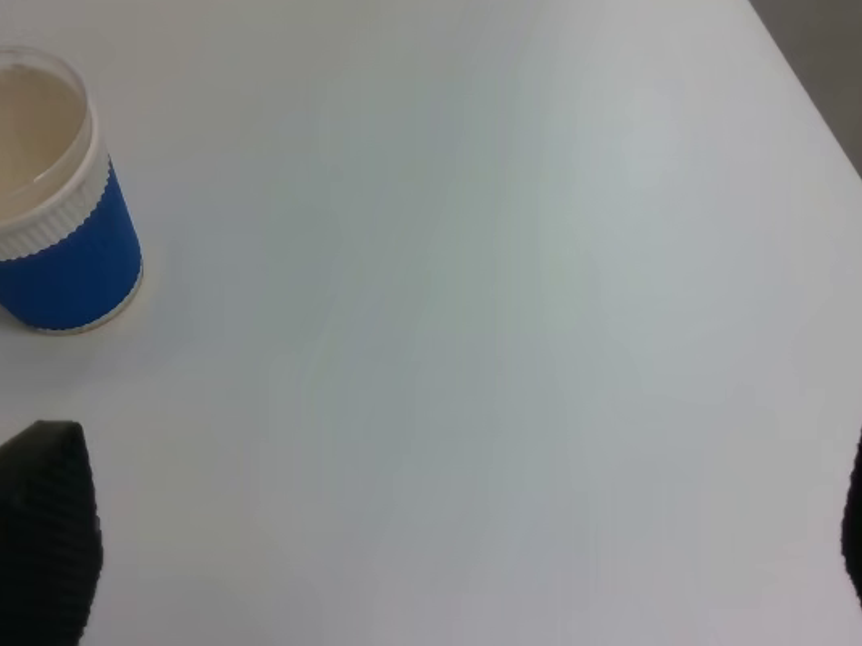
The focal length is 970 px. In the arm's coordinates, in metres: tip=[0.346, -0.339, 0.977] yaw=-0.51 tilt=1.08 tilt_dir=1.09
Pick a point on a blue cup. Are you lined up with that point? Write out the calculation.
Blue cup: pixel (36, 218)
Going straight down, the gripper lands: below the image
Gap right in the image: about -0.150 m
Gap up in the image: about 0.175 m
Image right, in the arm's axes = (cos(yaw), sin(yaw)) = (cos(-0.51), sin(-0.51)) = (0.873, -0.488)
Image up, in the arm's axes = (-sin(yaw), cos(yaw)) = (0.488, 0.873)
Move = gap right * image right + gap up * image up = -0.150 * (0.873, -0.488) + 0.175 * (0.488, 0.873) = (-0.046, 0.226) m
New position = tip + move = (0.346, -0.339) + (-0.046, 0.226) = (0.300, -0.113) m
Length of the move = sqrt((-0.046)^2 + 0.226^2) = 0.231 m
Lined up (within 0.02 m)? 0.231 >= 0.02, so no
